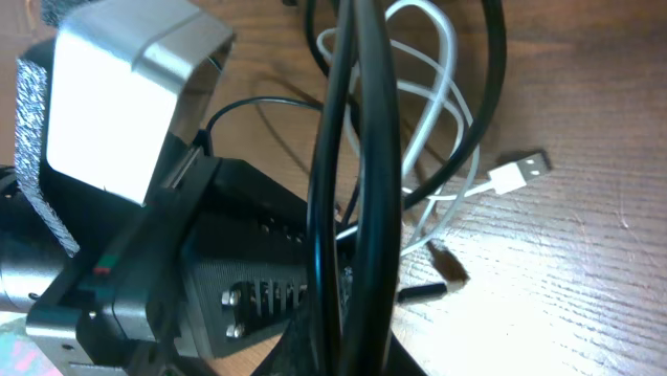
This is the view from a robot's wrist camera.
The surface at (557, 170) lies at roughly 7 in from the camera.
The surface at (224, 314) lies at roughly 5 in from the camera.
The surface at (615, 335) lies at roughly 7 in from the camera.
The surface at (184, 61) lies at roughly 3 in from the camera.
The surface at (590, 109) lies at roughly 6 in from the camera.
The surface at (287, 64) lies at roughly 11 in from the camera.
